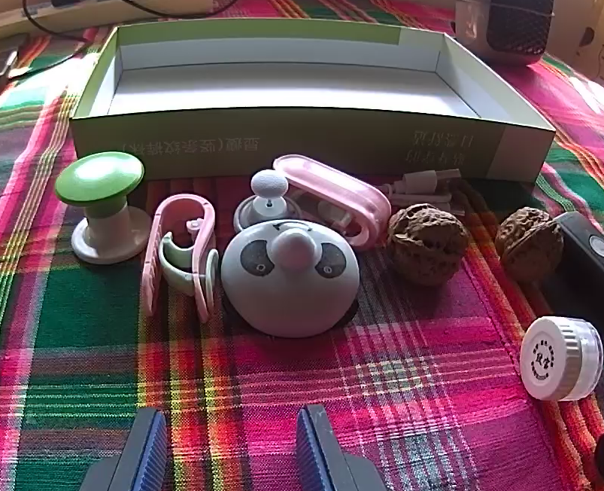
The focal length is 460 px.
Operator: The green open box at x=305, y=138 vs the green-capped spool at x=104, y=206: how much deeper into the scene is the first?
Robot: 4.9 centimetres
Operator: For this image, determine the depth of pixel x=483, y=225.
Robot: 20.3 centimetres
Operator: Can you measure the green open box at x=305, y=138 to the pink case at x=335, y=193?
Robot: 4.3 centimetres
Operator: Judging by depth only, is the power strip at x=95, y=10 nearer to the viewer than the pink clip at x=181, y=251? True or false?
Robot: false
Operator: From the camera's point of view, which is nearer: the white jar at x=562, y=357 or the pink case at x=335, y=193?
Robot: the white jar
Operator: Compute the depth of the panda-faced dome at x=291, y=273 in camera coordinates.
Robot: 14.4 centimetres
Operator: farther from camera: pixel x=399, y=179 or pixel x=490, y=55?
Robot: pixel x=490, y=55
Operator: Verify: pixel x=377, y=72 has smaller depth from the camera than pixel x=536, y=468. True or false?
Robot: false
